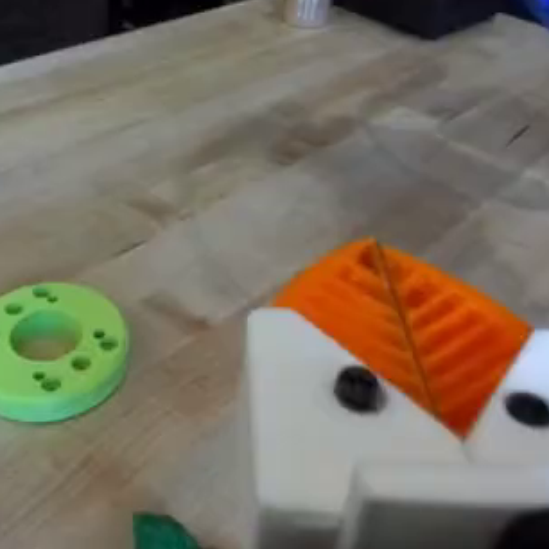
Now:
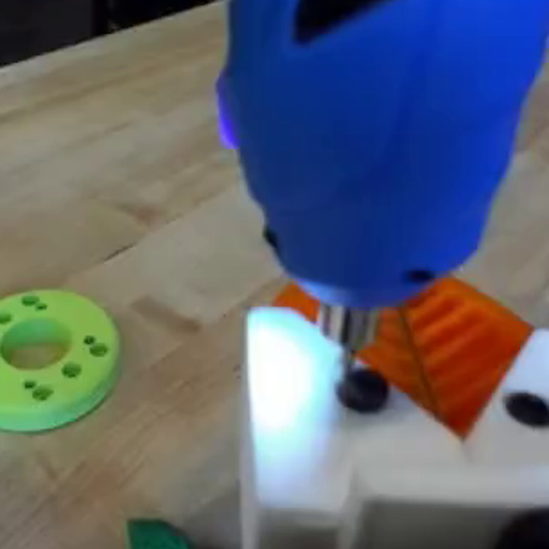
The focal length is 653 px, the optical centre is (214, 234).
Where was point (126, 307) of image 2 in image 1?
[136, 303]
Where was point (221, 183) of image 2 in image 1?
[232, 185]
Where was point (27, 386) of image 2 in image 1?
[37, 377]
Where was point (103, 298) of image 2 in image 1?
[113, 293]
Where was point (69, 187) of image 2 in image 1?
[82, 182]
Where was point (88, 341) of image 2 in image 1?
[98, 335]
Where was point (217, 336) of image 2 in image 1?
[226, 335]
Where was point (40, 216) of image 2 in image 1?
[53, 209]
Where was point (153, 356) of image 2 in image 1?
[162, 352]
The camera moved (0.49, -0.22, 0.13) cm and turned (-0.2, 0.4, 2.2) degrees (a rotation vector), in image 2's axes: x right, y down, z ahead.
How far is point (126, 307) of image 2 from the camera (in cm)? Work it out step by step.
Match in image 1: (136, 303)
Lens distortion: small
With the camera's turn undone = (136, 303) rotated by (0.2, -0.4, -2.2) degrees = (134, 304)
Disparity in x = 134 - 126 = 8 px, too small to triangulate
Estimated depth ≈ 41.5 cm
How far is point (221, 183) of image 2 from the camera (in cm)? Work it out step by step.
Match in image 1: (232, 185)
Lens distortion: small
With the camera's turn undone = (232, 185) rotated by (0.2, -0.4, -2.2) degrees = (226, 182)
Disparity in x = 226 - 221 = 5 px, too small to triangulate
Estimated depth ≈ 53.3 cm
